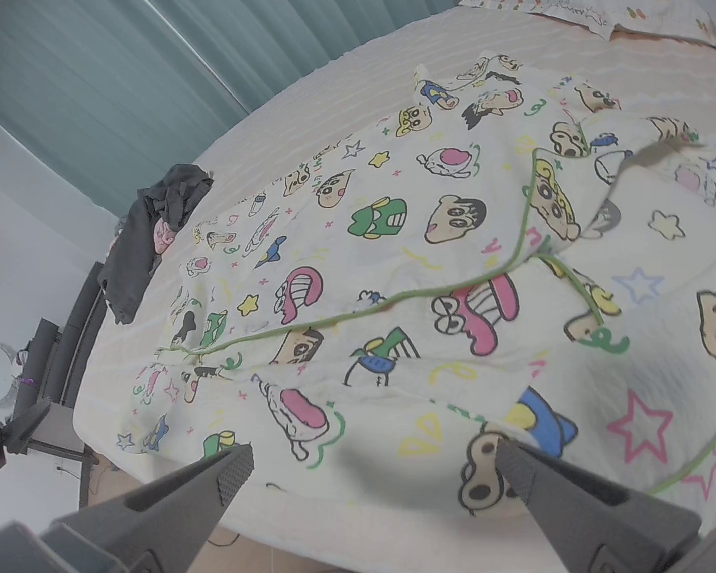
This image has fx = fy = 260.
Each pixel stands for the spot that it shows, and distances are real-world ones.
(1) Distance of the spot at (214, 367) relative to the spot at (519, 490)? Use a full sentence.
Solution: The Euclidean distance from the spot at (519, 490) to the spot at (214, 367) measures 0.214m.
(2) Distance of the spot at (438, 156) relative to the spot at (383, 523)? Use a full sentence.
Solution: The Euclidean distance from the spot at (383, 523) to the spot at (438, 156) measures 0.262m.
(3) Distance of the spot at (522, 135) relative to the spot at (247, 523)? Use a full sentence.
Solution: The Euclidean distance from the spot at (247, 523) to the spot at (522, 135) measures 0.350m.
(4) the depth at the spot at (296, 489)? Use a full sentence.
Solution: The distance between the lens and the spot at (296, 489) is 0.117m.
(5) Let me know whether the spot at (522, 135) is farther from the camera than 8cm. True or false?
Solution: True.
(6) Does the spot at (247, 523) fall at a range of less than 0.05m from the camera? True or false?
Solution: False.
